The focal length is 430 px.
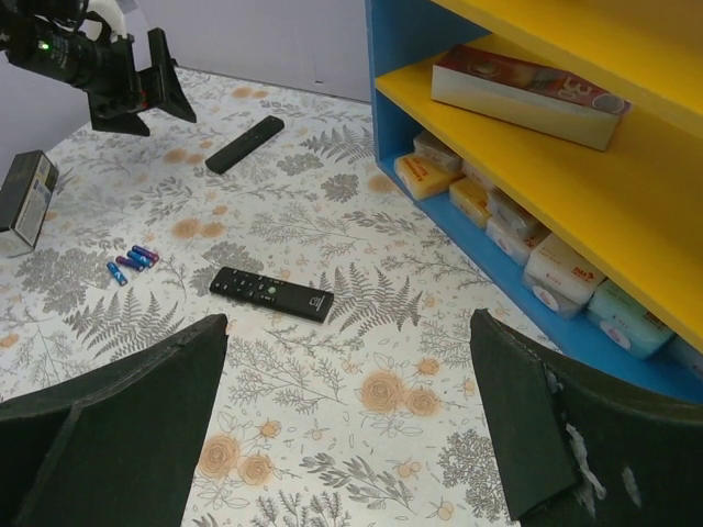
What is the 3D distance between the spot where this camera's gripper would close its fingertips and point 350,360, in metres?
0.325

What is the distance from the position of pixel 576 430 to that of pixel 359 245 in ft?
1.603

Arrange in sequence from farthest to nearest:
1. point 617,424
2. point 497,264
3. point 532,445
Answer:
point 497,264, point 532,445, point 617,424

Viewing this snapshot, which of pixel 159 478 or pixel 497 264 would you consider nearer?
pixel 159 478

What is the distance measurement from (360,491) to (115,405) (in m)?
0.356

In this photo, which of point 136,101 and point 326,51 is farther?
point 326,51

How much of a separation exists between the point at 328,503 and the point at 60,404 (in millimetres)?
363

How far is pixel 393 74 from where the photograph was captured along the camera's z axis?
0.543 meters

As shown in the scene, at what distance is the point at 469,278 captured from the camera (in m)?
0.515

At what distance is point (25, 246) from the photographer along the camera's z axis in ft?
1.982

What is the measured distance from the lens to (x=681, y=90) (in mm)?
250

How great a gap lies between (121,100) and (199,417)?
1.808 ft

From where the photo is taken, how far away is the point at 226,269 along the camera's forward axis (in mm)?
542

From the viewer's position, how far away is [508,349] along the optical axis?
0.113 metres

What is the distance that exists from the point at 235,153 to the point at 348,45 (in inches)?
10.67

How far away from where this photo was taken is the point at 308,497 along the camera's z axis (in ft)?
1.265

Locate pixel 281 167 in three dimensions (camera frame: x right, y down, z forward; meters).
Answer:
(-0.110, -0.158, 0.676)

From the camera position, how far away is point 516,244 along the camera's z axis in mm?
490

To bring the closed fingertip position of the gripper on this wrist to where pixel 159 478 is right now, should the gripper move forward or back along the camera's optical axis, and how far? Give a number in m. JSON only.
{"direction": "back", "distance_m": 0.051}

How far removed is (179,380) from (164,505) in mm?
29

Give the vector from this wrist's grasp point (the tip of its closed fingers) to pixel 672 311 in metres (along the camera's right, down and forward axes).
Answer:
(0.234, 0.012, 0.159)

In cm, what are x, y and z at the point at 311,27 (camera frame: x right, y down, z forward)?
(-7.0, -41.8, 74.4)

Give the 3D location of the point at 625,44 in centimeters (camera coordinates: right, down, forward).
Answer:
(18.4, -15.0, 28.6)

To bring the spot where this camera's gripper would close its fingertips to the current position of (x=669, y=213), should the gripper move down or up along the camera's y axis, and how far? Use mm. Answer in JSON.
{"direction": "up", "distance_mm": 66}

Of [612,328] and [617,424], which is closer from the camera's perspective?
[617,424]

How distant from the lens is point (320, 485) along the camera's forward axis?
39.1 cm

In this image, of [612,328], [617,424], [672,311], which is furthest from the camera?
[612,328]
